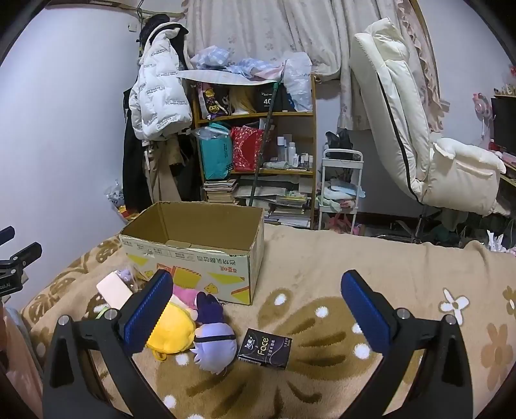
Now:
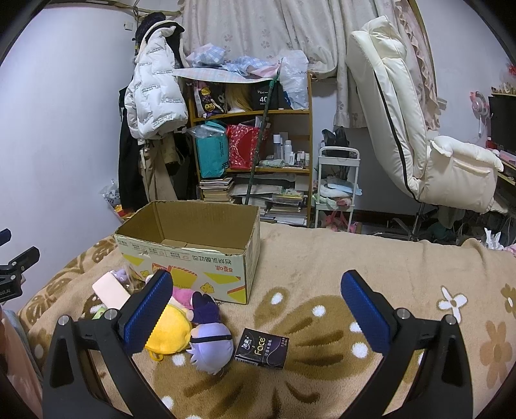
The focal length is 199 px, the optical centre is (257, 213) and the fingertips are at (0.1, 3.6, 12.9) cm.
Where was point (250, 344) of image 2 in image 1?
[253, 344]
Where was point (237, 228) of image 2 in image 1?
[241, 229]
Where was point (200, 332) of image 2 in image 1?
[204, 332]
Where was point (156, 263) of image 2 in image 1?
[160, 263]
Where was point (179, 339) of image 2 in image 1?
[182, 339]
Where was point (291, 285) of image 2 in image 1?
[295, 286]
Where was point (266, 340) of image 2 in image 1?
[269, 340]
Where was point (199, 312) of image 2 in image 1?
[203, 312]
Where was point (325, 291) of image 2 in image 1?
[329, 292]
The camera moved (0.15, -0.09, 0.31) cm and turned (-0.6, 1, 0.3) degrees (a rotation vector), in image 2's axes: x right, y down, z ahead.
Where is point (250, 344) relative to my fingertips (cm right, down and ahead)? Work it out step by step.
In image 1: (253, 344)
Lens distortion: too large to triangulate
Depth: about 21.5 cm
Right of the camera: about -0.9 cm
Down from the camera: about 16.8 cm
Offset = (right, down, depth) - fingertips = (-0.9, 16.8, 21.5) - (0.1, 3.6, 12.9) = (-1.0, 13.2, 8.6) cm
Between the fingers? no
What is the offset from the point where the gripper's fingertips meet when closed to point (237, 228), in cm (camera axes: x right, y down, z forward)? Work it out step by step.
In image 1: (241, 229)
Lens distortion: small
With the camera's turn undone = (241, 229) rotated by (0.6, -1, -0.3) degrees = (238, 227)
Parallax in x = 238 - 237 = 1 px, too small to triangulate
Depth: about 39.6 cm
Right of the camera: about -3.9 cm
Down from the camera: about 2.8 cm
Offset = (right, down, depth) - fingertips = (-3.9, 2.8, 39.6) - (0.1, 3.6, 12.9) = (-4.0, -0.8, 26.7) cm
Between the fingers? no
